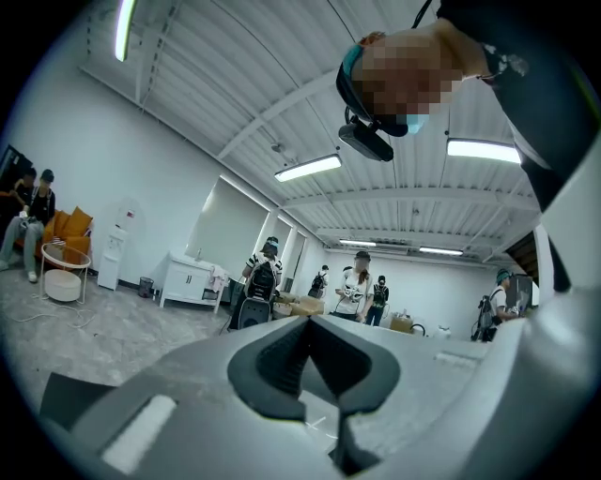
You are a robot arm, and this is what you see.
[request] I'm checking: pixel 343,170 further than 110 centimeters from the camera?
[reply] Yes
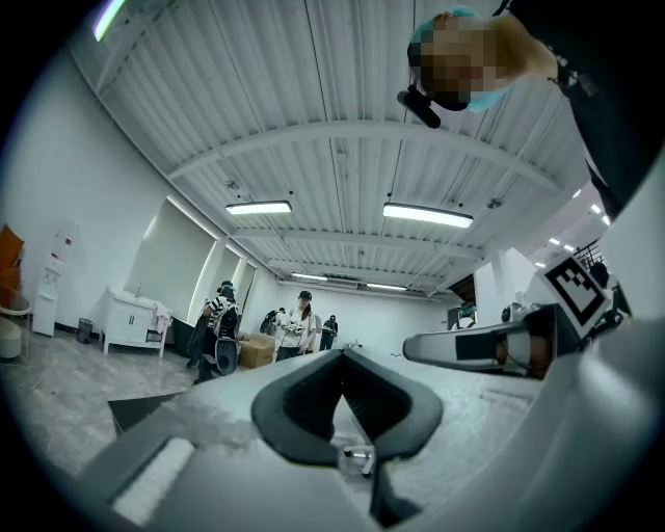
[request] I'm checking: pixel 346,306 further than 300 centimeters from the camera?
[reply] Yes
